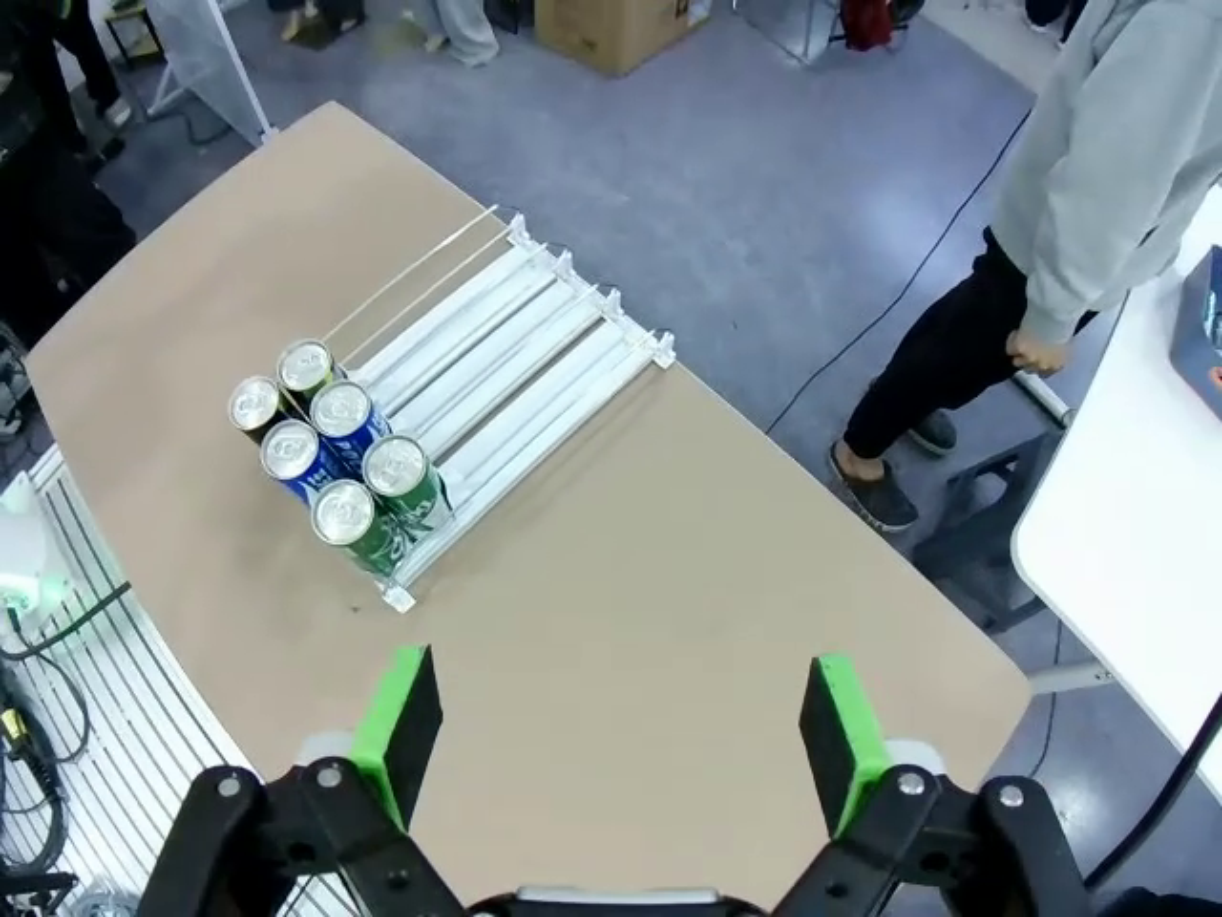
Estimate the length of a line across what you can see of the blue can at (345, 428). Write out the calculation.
True span ~ 5.1 cm
Edges: (326, 445), (373, 405)
Span in the image = sqrt((373 - 326)**2 + (445 - 405)**2) = 62 px
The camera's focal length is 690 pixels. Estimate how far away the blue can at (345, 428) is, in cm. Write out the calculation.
Distance = focal length * true span / span in the image = 690 * 5.1 / 62 = 56.8 cm
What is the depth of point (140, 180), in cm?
189.6
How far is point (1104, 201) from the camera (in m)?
0.58
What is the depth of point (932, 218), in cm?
196.7
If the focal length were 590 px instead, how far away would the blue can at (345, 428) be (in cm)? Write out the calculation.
Distance = focal length * true span / span in the image = 590 * 5.1 / 62 = 48.5 cm
